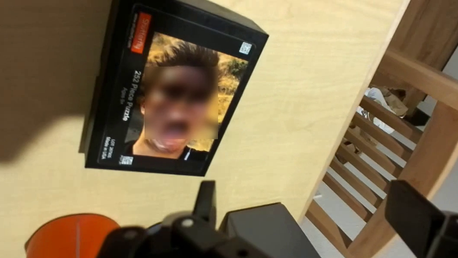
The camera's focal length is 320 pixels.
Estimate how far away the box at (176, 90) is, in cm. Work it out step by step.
Physical size: about 14.6 cm
Opposite edges: (99, 73), (237, 104)
Size in the image = sqrt((237 - 99)^2 + (104 - 73)^2) = 141 px
Depth = focal length * physical size / size in the image = 320 * 14.6 / 141 = 33.1 cm
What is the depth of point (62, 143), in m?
0.370
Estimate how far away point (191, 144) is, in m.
0.381
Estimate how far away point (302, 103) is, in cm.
47.5
